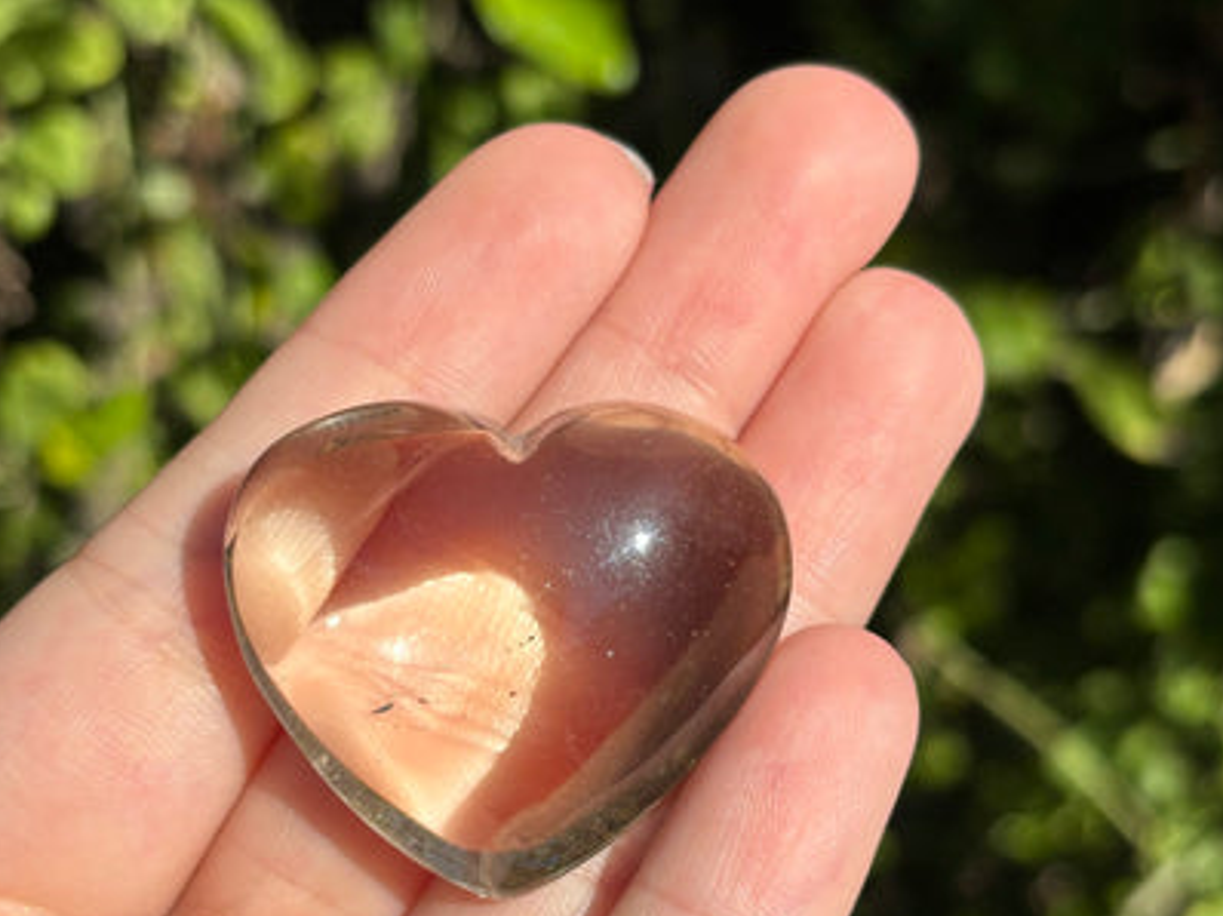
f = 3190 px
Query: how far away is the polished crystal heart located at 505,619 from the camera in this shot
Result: 24.2 cm.
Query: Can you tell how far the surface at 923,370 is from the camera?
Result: 24.8 cm.
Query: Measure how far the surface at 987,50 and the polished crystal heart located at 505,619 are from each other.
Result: 7.4 cm.
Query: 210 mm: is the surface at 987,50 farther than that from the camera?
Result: Yes.
